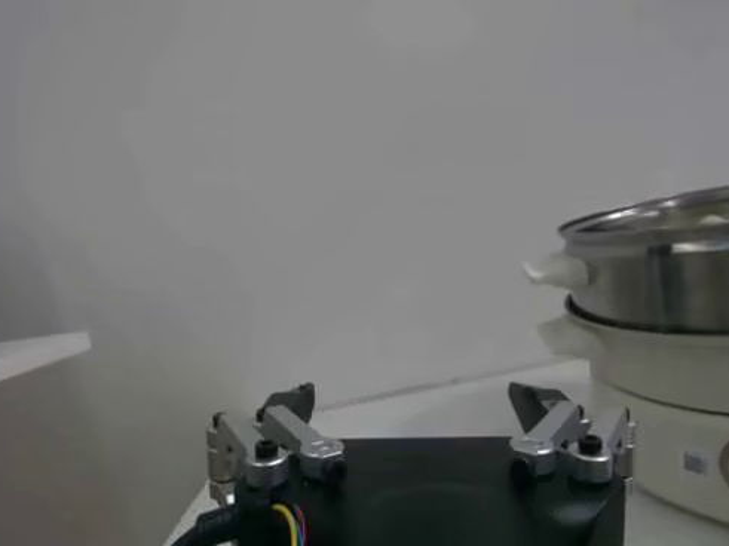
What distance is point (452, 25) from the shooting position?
0.670 meters

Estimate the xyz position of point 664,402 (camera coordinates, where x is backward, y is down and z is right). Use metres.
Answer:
(-0.344, 0.094, 0.218)

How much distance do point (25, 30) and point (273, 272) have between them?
1.603ft

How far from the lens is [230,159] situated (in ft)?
2.350

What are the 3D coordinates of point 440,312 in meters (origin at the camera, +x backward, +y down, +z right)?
(-0.722, 0.058, 0.112)

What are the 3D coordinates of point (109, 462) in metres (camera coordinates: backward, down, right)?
(-0.786, 0.301, -0.406)

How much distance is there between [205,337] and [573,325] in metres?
0.545

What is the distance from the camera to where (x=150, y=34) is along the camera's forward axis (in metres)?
0.701

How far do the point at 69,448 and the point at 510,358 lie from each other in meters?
0.707

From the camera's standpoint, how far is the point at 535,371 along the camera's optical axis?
0.701 metres

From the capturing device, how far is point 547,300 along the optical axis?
70.8 cm

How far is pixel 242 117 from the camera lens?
2.322ft

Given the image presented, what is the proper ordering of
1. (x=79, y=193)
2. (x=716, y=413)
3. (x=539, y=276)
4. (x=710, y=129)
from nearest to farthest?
(x=716, y=413), (x=539, y=276), (x=710, y=129), (x=79, y=193)

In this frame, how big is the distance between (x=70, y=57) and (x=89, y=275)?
31.4 cm

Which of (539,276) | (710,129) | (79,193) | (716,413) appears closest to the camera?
(716,413)

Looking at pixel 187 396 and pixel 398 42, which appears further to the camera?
pixel 187 396

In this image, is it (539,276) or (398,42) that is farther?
(398,42)

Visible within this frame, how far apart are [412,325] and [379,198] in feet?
0.634

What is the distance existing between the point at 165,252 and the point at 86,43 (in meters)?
0.313

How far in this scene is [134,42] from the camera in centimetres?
70.5

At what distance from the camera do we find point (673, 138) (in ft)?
2.195

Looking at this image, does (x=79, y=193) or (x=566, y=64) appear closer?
(x=566, y=64)

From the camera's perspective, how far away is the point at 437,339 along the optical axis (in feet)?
2.386
